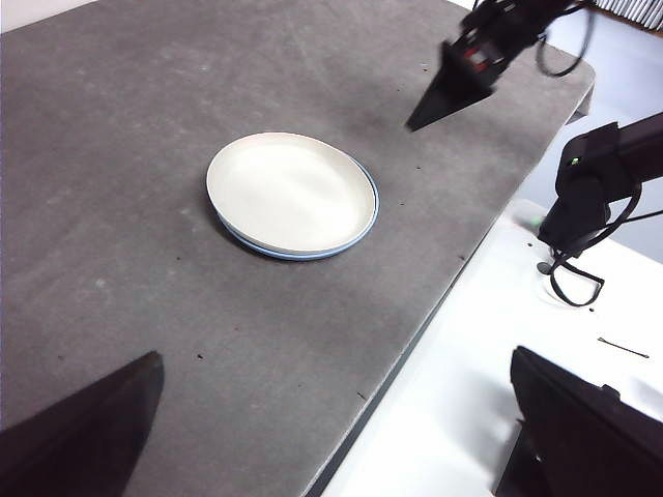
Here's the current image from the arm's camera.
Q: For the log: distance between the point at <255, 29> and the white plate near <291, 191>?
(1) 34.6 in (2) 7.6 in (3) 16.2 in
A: 3
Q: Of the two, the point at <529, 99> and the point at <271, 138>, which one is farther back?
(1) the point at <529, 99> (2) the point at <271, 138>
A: 1
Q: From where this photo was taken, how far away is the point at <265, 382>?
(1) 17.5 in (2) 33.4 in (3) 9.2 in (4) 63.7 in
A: 1
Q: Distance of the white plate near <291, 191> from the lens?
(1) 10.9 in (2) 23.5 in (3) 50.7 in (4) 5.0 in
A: 2
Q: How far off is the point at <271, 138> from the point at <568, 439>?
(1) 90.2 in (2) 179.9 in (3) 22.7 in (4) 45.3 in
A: 3
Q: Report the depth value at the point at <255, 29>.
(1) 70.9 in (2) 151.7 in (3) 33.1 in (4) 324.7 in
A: 3
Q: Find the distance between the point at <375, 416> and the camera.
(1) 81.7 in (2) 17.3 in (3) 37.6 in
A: 2
